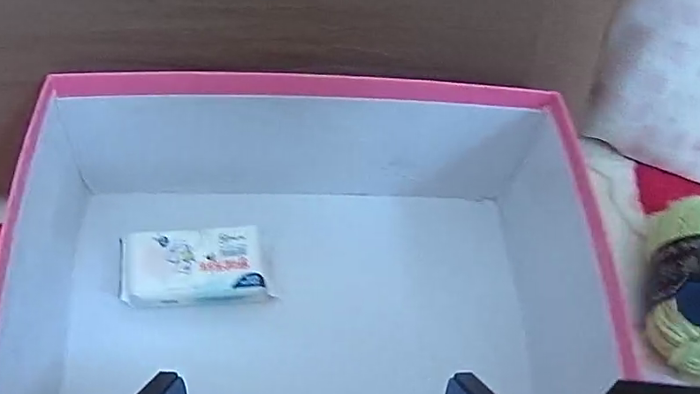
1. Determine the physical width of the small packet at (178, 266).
4.3 cm.
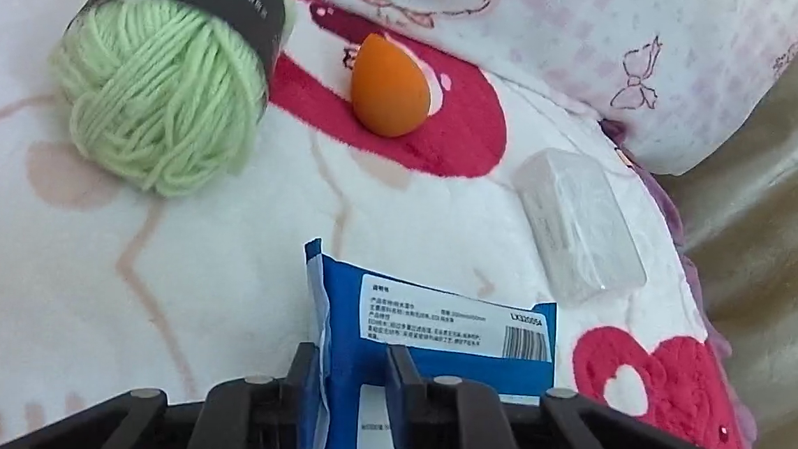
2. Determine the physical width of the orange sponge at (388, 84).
3.8 cm.
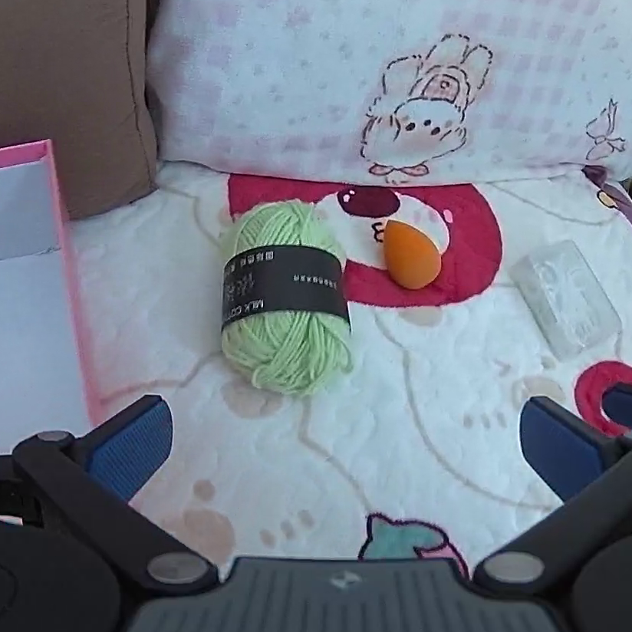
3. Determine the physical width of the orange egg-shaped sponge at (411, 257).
4.1 cm.
